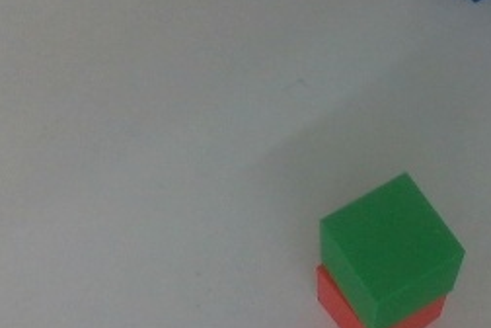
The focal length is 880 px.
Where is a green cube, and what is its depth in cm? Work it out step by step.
Pixel: (390, 248)
Opposite edges: (358, 199), (423, 306)
Size in pixels = √((423 - 358)² + (306 - 199)²) = 125 px
True size ≈ 6.2 cm
Distance = focal length · true size / size in pixels = 880 · 6.2 / 125 = 43.6 cm
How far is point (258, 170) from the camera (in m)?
0.555
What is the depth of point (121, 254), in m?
0.524
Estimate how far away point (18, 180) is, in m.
0.552
